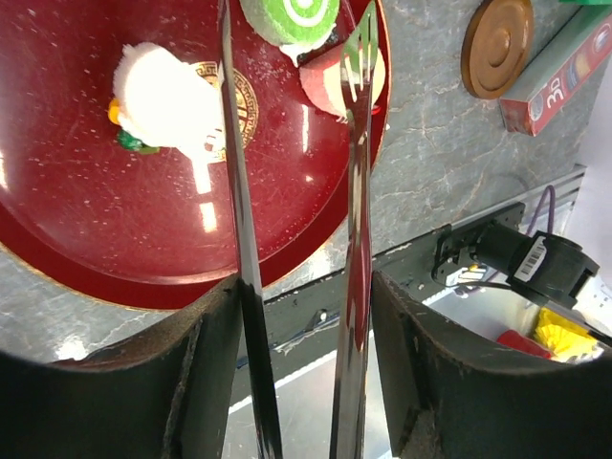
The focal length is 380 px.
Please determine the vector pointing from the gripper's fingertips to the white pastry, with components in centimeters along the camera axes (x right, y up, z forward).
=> (-8.1, 9.7, 6.5)
